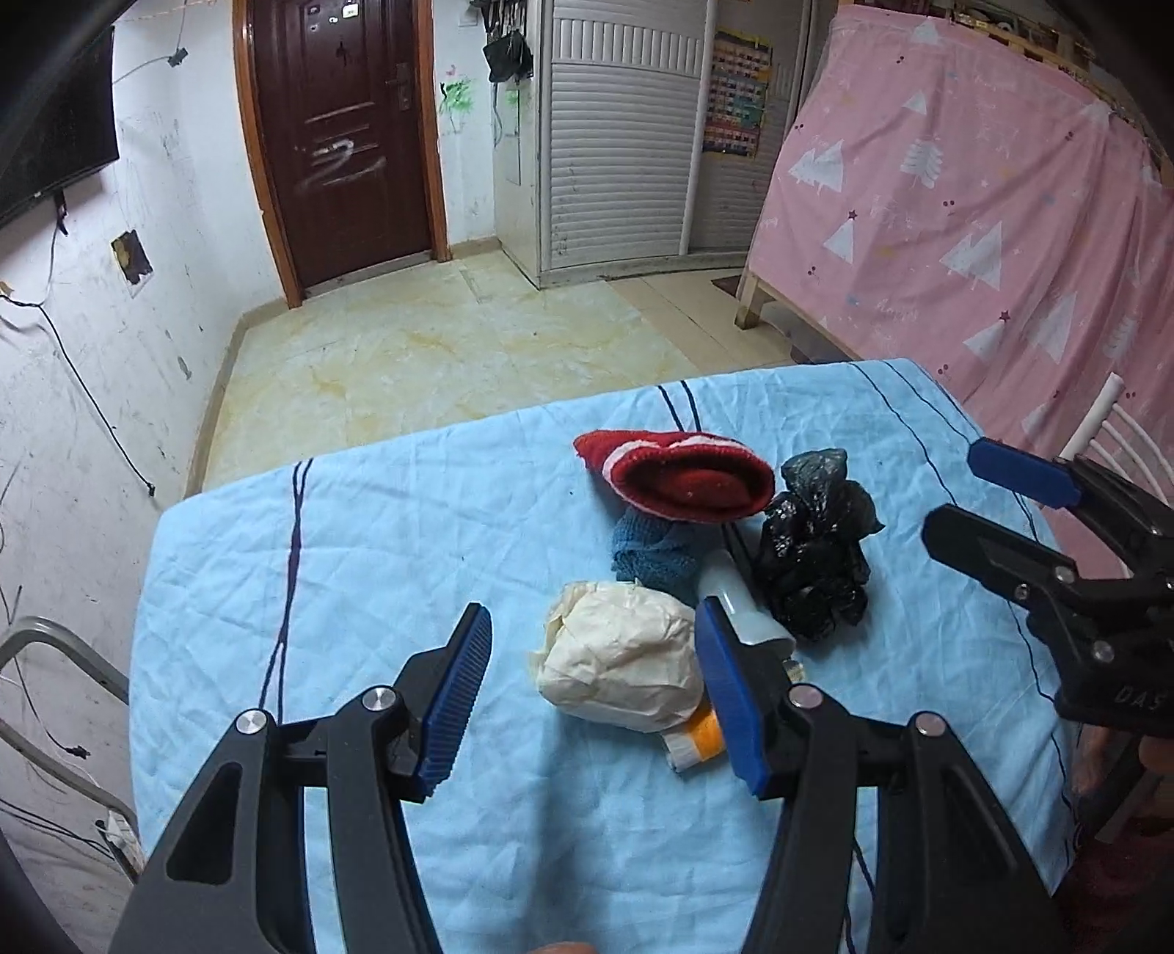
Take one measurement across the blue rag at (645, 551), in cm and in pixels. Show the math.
True size ≈ 3.4 cm
Edges: (611, 542), (699, 567)
Size in pixels = √((699 − 611)² + (567 − 542)²) = 91 px
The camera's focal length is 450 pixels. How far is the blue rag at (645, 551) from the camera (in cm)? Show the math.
Depth = focal length × true size ÷ size in pixels = 450 × 3.4 ÷ 91 = 16.8 cm
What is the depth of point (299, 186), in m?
1.398
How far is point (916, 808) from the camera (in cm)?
4.4
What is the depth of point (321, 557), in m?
0.175
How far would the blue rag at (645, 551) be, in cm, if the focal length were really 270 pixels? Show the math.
Depth = focal length × true size ÷ size in pixels = 270 × 3.4 ÷ 91 = 10.1 cm
